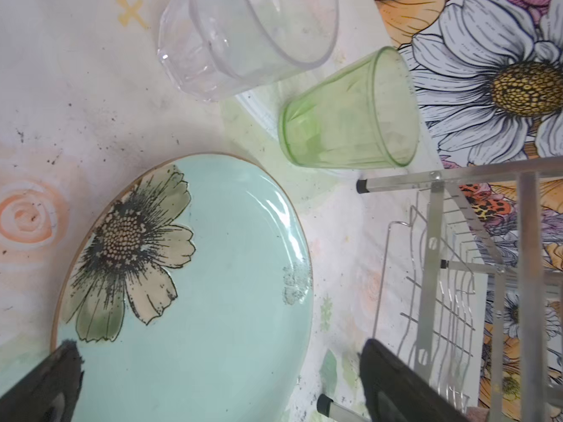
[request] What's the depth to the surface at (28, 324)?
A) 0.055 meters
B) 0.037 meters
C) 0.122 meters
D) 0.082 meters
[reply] C
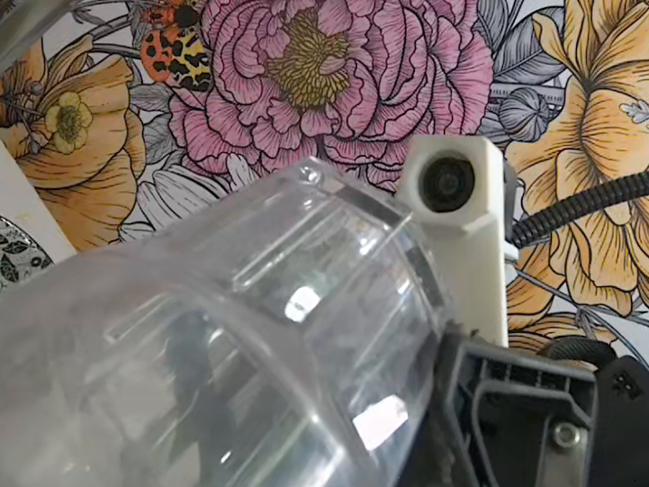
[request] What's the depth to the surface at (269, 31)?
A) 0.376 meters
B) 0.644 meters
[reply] B
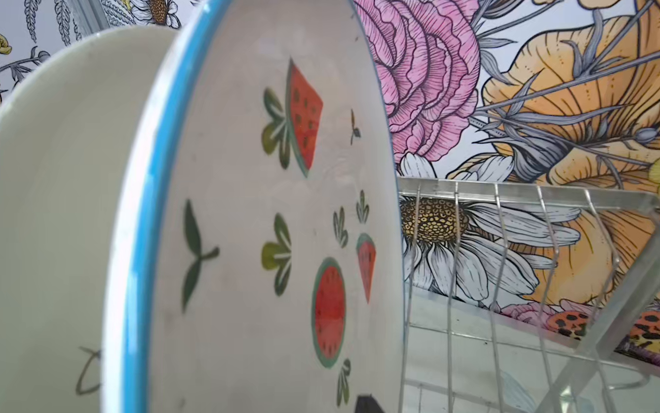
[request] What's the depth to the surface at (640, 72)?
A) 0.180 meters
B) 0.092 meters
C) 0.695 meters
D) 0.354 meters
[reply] D
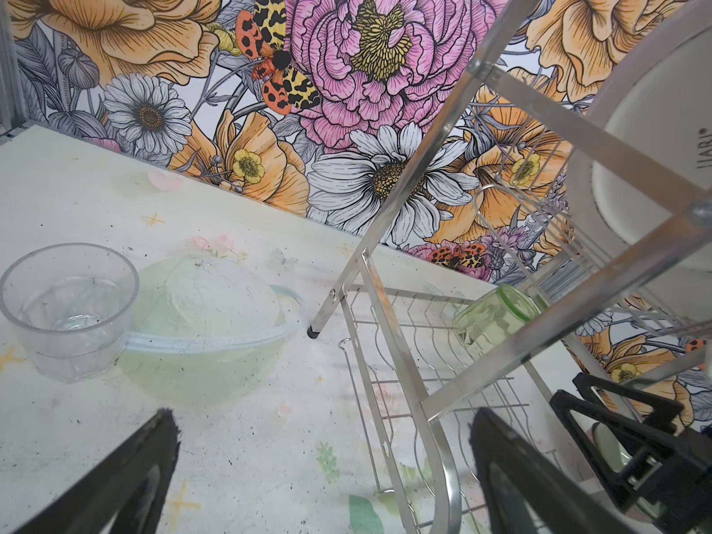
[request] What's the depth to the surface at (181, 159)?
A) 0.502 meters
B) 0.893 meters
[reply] A
